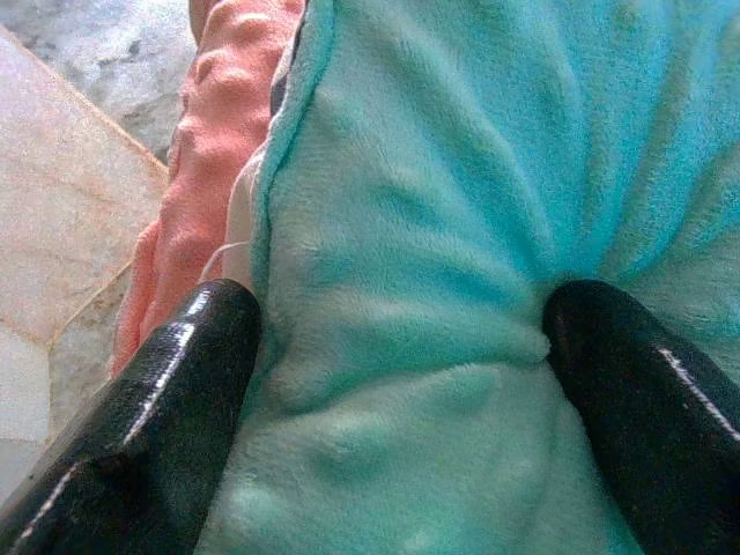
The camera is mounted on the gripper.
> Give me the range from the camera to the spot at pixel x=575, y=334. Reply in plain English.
It's about 8.7 cm away.
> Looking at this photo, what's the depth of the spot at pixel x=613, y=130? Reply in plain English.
8.7 cm or so.
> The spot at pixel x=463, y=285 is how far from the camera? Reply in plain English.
Around 8.1 cm.
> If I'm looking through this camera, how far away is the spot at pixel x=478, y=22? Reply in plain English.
8.1 cm from the camera.
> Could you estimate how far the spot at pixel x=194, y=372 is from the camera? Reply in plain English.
Looks like 6.9 cm.
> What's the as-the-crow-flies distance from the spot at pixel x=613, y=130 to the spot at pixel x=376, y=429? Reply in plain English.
Close to 6.9 cm.
